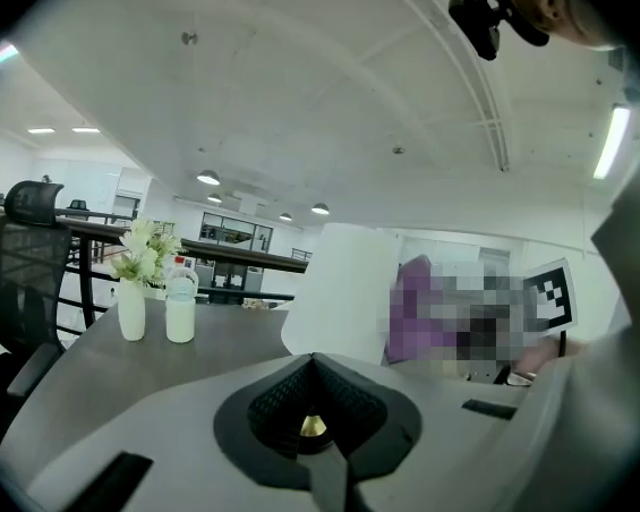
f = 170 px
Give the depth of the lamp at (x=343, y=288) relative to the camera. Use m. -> 0.195 m
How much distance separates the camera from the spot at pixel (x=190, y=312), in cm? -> 39.4 cm
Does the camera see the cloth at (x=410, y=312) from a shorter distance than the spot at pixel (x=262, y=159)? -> Yes
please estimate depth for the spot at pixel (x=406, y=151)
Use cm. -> 296.4 cm
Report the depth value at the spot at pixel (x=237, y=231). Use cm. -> 633.3 cm
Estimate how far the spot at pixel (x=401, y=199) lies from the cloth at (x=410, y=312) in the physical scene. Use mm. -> 4287 mm
